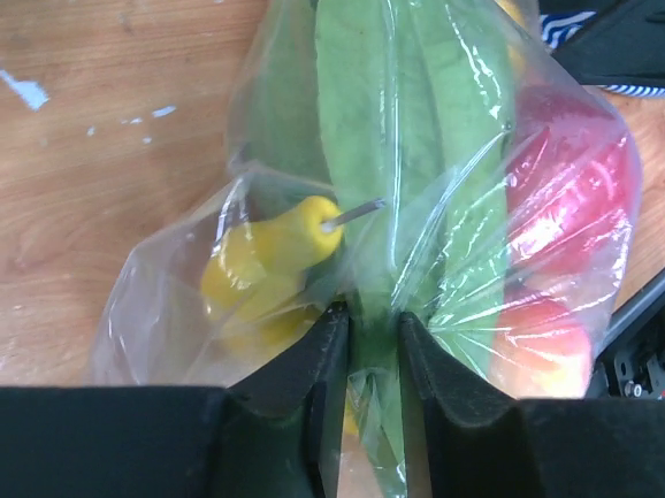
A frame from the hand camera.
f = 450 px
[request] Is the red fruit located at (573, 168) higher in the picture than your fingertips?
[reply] yes
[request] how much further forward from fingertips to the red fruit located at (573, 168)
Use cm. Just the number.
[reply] 5.2
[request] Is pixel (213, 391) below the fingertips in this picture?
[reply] yes
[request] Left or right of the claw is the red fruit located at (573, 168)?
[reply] right
